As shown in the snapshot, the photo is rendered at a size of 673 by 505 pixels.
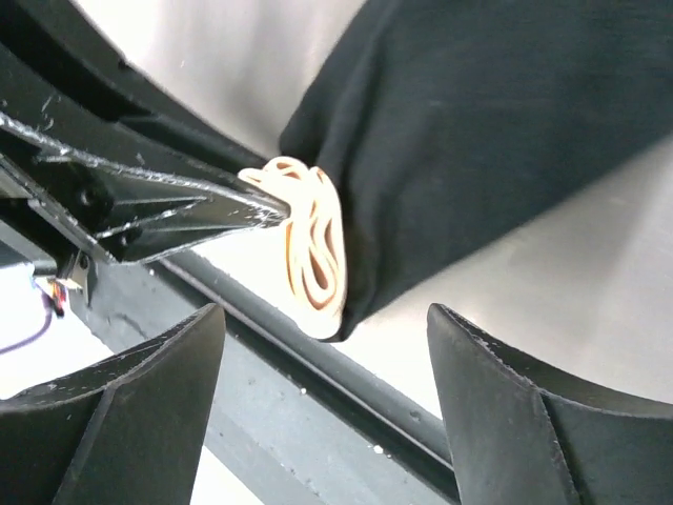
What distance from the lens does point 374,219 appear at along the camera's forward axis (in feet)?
0.58

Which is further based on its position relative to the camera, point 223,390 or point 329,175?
point 223,390

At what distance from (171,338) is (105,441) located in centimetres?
3.9

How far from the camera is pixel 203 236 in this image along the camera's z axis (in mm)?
186

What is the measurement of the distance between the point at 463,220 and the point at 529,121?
4.2 cm

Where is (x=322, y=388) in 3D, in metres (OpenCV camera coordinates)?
(-0.008, 0.077, 0.238)

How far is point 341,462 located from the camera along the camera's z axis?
0.771 feet

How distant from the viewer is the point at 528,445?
0.240ft

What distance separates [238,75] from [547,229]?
0.16 meters

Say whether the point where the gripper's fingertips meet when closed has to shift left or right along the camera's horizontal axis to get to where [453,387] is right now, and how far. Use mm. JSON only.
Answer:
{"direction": "right", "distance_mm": 37}

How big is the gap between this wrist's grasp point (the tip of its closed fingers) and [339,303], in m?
0.04

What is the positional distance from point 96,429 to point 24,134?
96 millimetres

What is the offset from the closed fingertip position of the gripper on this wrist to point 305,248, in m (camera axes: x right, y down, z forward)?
(-0.009, -0.023, 0.026)

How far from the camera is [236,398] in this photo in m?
0.28

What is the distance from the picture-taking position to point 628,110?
4.79 inches

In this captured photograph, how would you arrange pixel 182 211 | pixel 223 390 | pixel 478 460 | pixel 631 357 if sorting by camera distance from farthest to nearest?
pixel 223 390 > pixel 182 211 > pixel 631 357 > pixel 478 460

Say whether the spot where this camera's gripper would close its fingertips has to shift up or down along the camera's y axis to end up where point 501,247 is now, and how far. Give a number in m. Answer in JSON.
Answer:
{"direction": "up", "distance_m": 0.023}

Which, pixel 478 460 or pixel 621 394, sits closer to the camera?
pixel 621 394

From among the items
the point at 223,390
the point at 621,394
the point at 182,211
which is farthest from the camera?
the point at 223,390

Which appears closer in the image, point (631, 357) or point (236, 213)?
point (631, 357)

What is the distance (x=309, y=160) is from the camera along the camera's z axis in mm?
195

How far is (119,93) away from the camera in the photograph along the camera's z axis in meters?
0.15

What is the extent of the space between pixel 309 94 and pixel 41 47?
0.10 m

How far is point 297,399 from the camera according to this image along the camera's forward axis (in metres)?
0.24

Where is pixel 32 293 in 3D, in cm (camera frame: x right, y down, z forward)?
(-35.8, 4.4, 47.9)

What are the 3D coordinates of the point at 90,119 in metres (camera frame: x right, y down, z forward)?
(-0.081, -0.045, 0.134)
